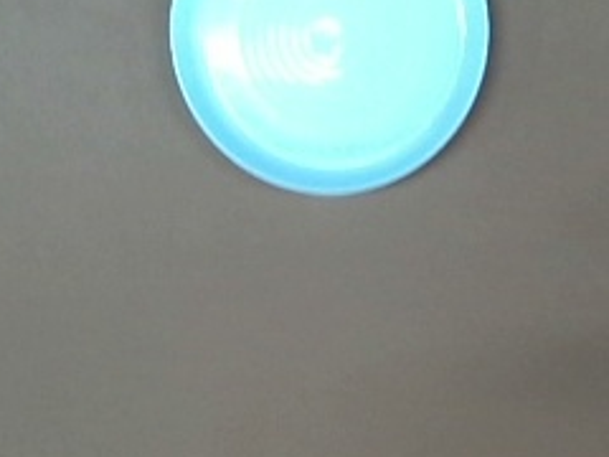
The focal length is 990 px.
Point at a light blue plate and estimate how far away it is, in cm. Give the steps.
Position in the image: (331, 16)
Endpoints: (171, 30), (488, 30)
Span in pixels = 488 − 171 = 317 px
True span ≈ 18.4 cm
Depth = focal length × true span ÷ span in pixels = 990 × 18.4 ÷ 317 = 57.5 cm
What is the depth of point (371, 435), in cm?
62.3
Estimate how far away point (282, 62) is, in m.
0.581
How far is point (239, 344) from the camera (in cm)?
61.6
